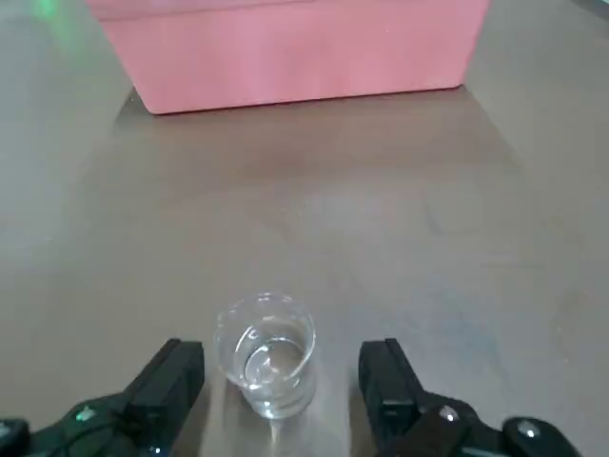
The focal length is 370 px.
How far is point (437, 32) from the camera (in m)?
0.298
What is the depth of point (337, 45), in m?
0.303
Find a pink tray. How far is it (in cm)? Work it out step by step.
Position in the image: (193, 54)
Opposite edges: (118, 56), (469, 56)
Span in the image = 469 - 118 = 351 px
Physical span ≈ 29.8 cm
Distance from the camera = focal length · physical span / span in the image = 370 · 29.8 / 351 = 31.4 cm
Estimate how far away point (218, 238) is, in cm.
24.0
